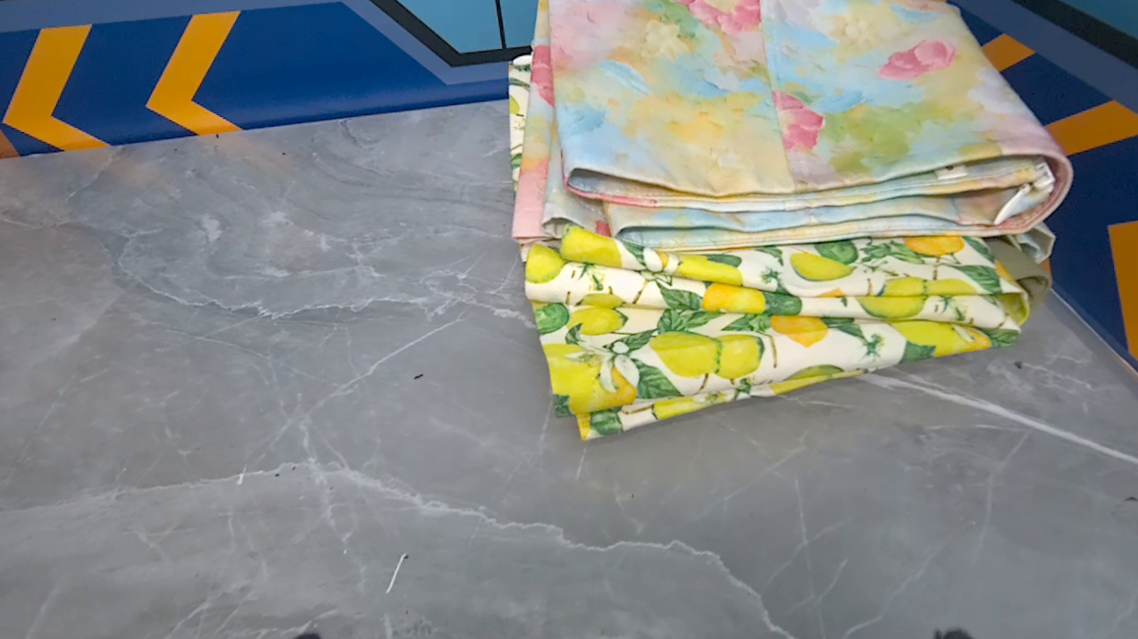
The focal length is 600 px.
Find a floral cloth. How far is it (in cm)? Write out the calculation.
Pixel: (752, 104)
Opposite edges: (533, 87), (1047, 134)
Size in pixels = sqrt((1047 - 533)^2 + (134 - 87)^2) = 516 px
True size ≈ 21.4 cm
Distance from the camera = focal length * true size / size in pixels = 600 * 21.4 / 516 = 24.9 cm
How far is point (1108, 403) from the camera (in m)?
0.23
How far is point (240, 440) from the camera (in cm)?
22.2
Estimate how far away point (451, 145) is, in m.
0.36
